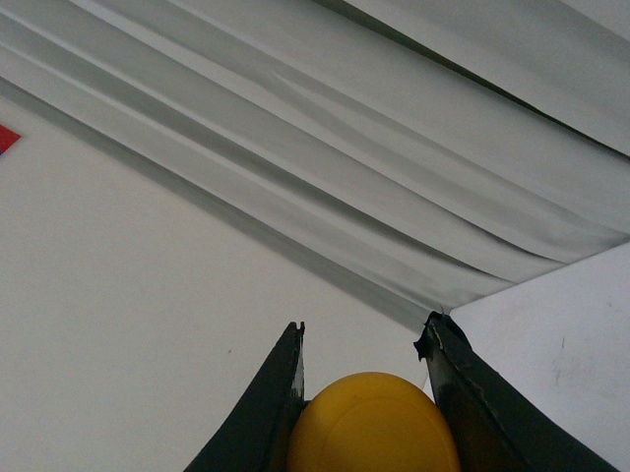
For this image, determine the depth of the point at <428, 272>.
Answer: 80.0 cm
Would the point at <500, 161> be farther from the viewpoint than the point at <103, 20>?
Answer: No
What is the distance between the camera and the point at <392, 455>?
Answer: 7.3 cm
